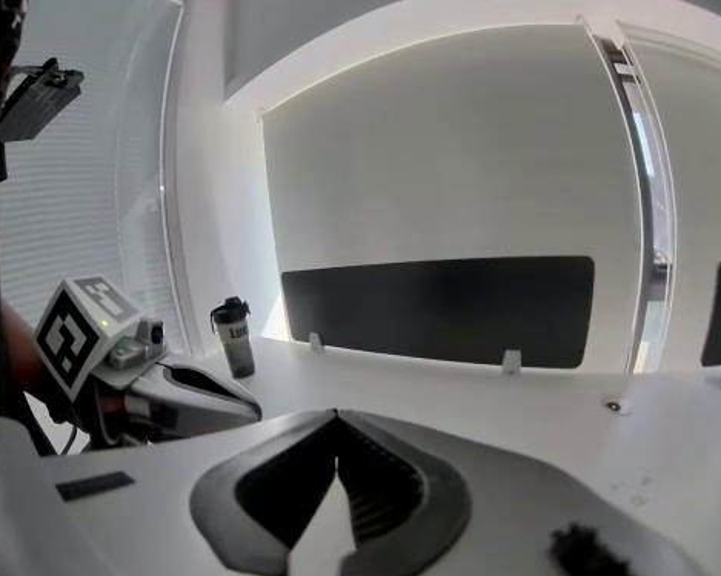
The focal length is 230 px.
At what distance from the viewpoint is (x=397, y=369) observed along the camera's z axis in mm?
545

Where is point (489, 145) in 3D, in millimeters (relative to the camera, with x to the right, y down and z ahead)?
(369, -402, 561)

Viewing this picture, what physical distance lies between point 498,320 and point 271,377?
0.552 metres

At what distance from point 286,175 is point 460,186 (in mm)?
653

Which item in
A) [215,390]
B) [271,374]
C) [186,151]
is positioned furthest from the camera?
[186,151]

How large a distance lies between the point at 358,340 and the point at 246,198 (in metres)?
0.737

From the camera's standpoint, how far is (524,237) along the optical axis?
1.858ft

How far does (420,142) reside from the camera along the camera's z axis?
2.093ft

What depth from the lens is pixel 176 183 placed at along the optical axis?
614 millimetres

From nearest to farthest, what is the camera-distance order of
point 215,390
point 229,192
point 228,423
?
point 228,423, point 215,390, point 229,192

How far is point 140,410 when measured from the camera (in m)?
0.111

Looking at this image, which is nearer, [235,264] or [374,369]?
[374,369]

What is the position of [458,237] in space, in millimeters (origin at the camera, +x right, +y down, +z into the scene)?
(284, -146, 642)

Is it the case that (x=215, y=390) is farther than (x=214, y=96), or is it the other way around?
(x=214, y=96)

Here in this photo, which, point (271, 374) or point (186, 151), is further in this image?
point (186, 151)

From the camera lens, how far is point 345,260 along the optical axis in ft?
2.656

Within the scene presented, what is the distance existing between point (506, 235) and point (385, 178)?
0.399 m

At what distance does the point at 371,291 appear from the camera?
0.576m

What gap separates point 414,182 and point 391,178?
0.075 m

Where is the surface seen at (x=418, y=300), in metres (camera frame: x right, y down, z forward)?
(0.134, 0.028, 0.526)

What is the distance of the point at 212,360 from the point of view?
0.667m

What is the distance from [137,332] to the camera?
14.3 cm

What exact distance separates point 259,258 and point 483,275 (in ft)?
2.744
